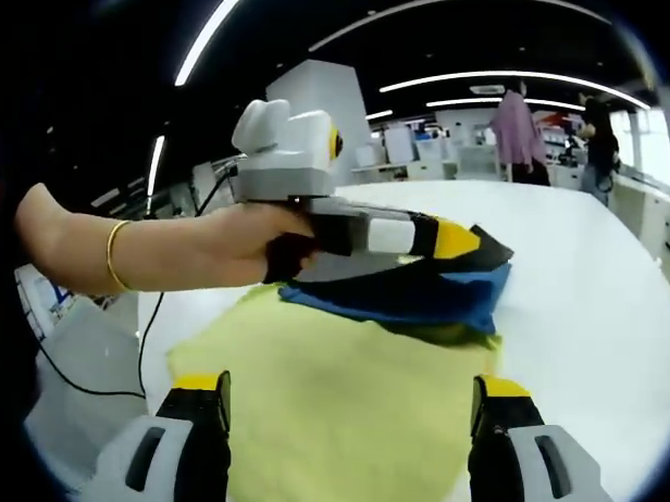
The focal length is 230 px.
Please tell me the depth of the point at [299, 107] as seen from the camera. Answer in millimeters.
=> 2770
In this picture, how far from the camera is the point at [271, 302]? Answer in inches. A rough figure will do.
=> 13
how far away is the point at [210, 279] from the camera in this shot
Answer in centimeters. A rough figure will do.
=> 14
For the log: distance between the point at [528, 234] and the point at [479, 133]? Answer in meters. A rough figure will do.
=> 6.27
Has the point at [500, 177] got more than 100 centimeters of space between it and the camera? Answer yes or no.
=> yes
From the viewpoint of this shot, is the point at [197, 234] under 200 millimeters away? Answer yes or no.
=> yes
